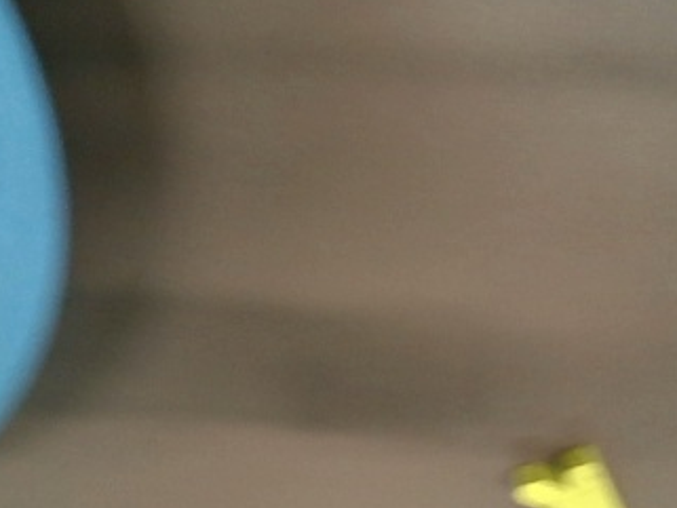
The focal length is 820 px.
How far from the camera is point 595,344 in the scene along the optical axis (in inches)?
8.10

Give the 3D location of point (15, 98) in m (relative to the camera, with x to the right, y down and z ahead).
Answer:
(-0.064, -0.031, 0.163)

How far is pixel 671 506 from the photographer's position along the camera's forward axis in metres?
0.228

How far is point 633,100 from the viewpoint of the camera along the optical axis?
0.179 m

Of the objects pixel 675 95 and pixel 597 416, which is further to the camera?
pixel 597 416

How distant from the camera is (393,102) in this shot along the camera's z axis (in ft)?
0.593

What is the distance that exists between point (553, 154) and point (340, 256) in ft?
0.180

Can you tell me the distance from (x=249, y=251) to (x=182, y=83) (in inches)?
1.68

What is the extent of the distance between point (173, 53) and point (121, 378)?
0.086m

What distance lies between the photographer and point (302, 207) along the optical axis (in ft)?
0.629

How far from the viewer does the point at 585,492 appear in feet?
0.723

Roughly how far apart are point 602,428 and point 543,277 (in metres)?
0.050

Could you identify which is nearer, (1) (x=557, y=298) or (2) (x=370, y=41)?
(2) (x=370, y=41)

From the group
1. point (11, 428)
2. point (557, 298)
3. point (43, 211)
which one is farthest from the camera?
point (11, 428)

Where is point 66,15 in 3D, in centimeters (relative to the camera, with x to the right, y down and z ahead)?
(-5.8, -5.1, 17.4)

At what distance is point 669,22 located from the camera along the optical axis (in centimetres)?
17.1

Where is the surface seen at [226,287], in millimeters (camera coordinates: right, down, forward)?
(-27, 8, 201)

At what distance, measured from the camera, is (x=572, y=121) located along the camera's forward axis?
0.181 m

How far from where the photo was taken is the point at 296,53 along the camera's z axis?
177 mm

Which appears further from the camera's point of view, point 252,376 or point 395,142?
point 252,376

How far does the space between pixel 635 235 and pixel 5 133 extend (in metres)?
0.144

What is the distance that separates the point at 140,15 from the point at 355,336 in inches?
3.58

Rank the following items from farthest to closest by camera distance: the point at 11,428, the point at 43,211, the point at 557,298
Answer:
the point at 11,428 → the point at 557,298 → the point at 43,211
